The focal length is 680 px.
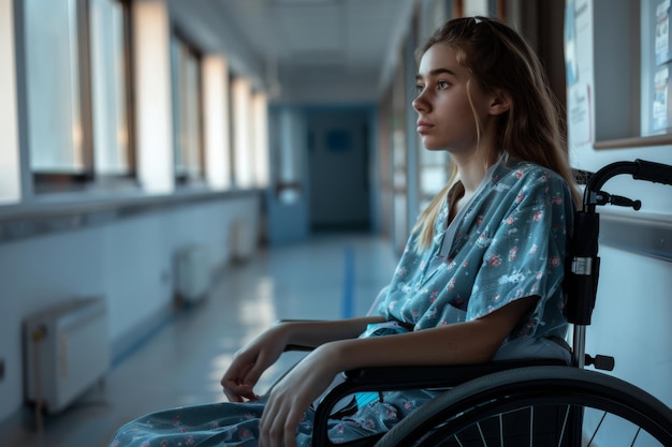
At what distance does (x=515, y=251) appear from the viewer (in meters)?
1.13

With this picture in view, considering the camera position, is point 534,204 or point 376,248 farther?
point 376,248

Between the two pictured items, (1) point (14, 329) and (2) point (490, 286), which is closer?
(2) point (490, 286)

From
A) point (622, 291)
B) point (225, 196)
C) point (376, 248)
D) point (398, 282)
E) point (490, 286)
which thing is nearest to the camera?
point (490, 286)

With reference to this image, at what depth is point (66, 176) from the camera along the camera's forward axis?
153 inches

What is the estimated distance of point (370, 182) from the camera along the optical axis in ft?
47.4

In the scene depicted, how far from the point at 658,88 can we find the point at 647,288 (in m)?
0.51

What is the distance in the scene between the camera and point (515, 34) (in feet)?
4.28

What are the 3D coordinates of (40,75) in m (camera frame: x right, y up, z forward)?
(-1.57, 0.79, 3.60)

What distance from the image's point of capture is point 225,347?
13.3 ft

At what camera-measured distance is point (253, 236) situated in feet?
35.9

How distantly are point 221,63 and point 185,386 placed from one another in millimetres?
5757

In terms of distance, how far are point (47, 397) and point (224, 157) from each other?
6020 millimetres

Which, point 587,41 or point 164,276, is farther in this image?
point 164,276

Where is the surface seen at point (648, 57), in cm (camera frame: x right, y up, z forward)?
(84, 45, 182)

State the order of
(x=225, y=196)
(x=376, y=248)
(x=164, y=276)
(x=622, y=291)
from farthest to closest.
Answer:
(x=376, y=248) → (x=225, y=196) → (x=164, y=276) → (x=622, y=291)

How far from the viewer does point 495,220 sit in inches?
46.9

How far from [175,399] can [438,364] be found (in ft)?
7.54

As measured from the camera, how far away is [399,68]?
8.10 metres

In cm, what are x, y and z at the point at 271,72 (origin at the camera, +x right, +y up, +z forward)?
(-108, 253, 1128)

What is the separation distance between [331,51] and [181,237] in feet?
15.2

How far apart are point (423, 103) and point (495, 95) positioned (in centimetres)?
14

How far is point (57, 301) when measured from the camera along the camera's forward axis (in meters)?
3.30
